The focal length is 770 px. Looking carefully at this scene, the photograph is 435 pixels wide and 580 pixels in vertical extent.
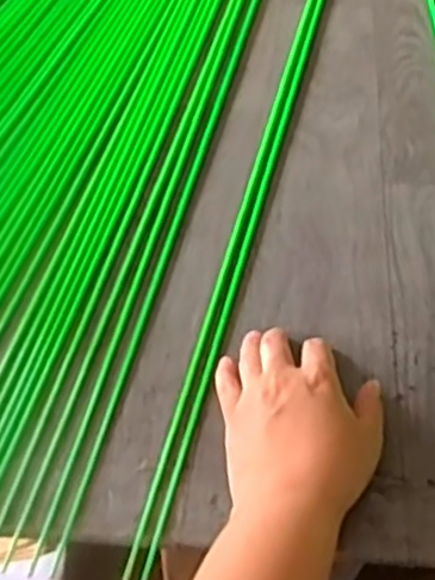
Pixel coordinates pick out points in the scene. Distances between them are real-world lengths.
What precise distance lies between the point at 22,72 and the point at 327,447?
1.996ft

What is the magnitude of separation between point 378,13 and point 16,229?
59.5 centimetres

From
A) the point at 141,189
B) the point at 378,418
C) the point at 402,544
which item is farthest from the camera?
the point at 141,189

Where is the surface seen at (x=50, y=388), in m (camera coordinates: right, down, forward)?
(-0.108, 0.063, 0.529)

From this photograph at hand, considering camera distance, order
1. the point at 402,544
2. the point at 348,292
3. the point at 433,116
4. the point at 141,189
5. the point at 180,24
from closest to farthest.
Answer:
the point at 402,544 → the point at 348,292 → the point at 141,189 → the point at 433,116 → the point at 180,24

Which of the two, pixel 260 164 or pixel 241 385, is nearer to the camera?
pixel 241 385

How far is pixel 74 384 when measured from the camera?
1.736 ft

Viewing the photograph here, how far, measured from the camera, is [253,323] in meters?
0.558

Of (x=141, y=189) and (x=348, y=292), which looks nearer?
(x=348, y=292)

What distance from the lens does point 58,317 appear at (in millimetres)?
576

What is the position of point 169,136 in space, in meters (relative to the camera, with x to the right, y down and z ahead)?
(-0.046, -0.151, 0.749)

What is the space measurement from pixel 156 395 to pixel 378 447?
0.146 meters

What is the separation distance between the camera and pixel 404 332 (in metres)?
0.551

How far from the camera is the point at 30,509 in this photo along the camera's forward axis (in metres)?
0.456

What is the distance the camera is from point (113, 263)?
61.7 centimetres

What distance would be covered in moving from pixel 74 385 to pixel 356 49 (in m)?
0.577

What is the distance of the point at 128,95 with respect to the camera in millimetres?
815

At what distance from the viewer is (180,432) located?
488mm

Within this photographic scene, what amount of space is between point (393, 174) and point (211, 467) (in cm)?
35.8

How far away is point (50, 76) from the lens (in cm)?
85.2

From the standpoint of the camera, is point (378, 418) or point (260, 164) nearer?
point (378, 418)

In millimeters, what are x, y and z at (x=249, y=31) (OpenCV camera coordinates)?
(40, -324, 937)

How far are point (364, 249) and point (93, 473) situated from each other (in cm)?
27.8
